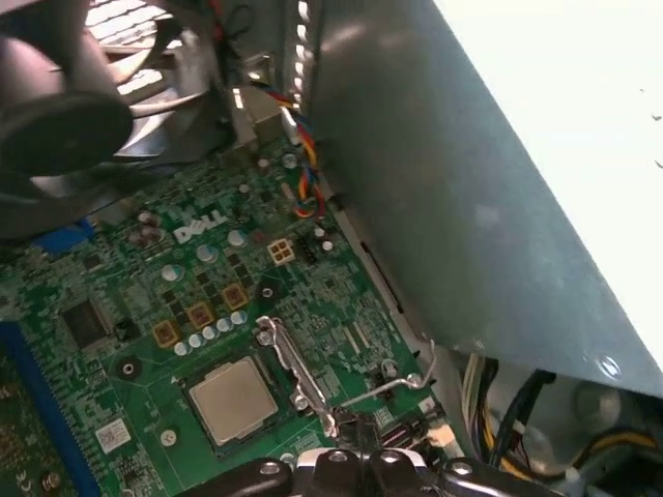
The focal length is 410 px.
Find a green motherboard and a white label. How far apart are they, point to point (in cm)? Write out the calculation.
Green motherboard: at (137, 320), depth ≈ 20.1 cm
White label: at (114, 435), depth ≈ 19.3 cm
Difference across the image ≈ 5.4 cm
Depth difference = 20.1 - 19.3 = 0.8 cm
Straight-line distance = sqrt(difference across the image^2 + depth difference^2) = sqrt(5.4^2 + 0.8^2) = 5.5 cm
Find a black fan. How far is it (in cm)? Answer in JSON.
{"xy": [65, 116], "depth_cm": 10.3}
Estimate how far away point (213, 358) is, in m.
0.201
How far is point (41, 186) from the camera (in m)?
0.137
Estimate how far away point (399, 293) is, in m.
0.222
